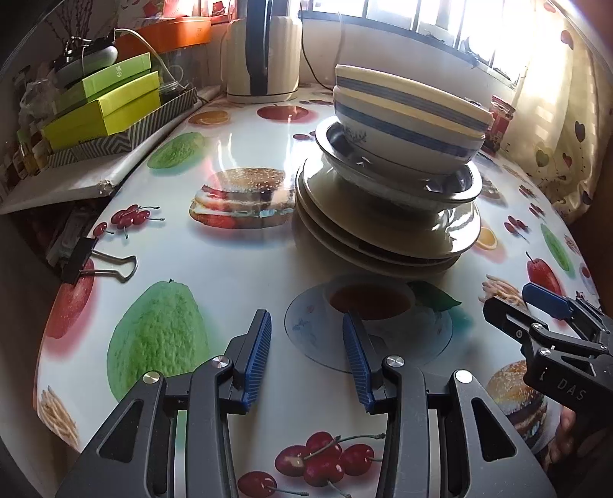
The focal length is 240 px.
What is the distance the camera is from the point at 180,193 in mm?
192

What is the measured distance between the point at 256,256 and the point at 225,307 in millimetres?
42

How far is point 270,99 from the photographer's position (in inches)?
13.85

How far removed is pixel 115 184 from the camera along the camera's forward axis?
0.225 meters

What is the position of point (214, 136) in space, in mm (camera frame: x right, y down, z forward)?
(-117, -156, 261)

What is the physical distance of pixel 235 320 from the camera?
0.420 ft

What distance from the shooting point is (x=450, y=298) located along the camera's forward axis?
14.5 centimetres

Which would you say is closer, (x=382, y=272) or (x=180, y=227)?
(x=382, y=272)

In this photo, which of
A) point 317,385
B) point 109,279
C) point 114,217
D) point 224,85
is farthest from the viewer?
point 224,85

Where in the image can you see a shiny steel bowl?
(459, 188)

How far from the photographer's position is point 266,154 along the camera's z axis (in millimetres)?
235

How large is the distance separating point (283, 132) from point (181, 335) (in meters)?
0.262

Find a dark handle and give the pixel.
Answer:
(264, 50)

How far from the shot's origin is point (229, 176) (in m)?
0.209

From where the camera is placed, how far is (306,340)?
12.4cm

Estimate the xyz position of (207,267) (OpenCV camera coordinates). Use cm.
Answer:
(-6.4, 0.7, 14.8)

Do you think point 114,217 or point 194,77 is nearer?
point 114,217

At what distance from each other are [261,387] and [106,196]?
299 millimetres

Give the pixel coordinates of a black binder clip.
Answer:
[82,261]

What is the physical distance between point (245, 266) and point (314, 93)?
467 millimetres
